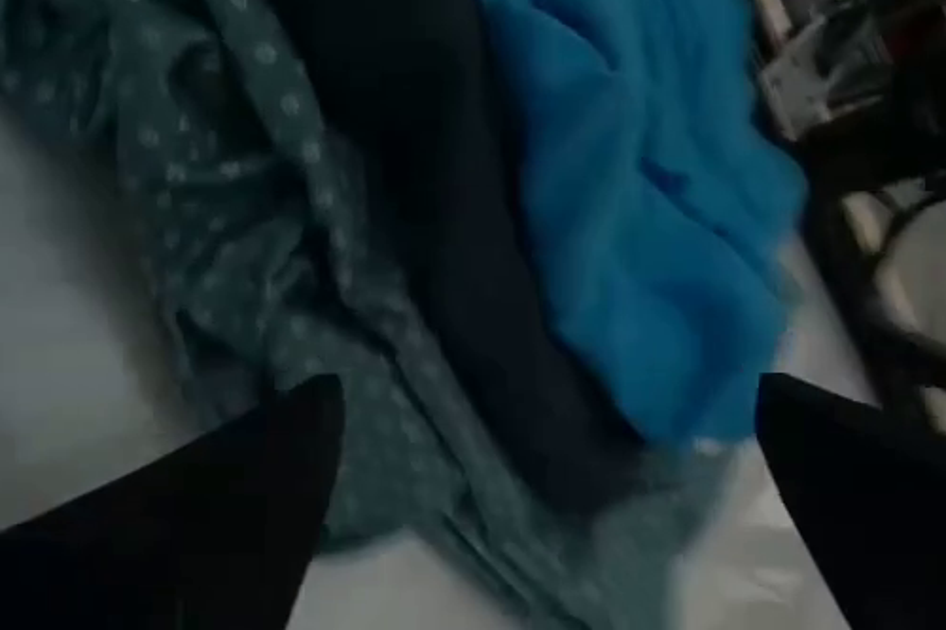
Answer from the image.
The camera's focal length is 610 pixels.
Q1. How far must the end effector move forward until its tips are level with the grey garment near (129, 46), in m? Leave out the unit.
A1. 0.051

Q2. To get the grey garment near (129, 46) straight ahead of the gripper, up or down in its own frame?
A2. up

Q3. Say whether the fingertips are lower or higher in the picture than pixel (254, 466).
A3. higher

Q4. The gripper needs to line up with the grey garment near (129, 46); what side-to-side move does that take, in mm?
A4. 96 left

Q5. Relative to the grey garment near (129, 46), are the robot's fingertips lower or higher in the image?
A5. lower

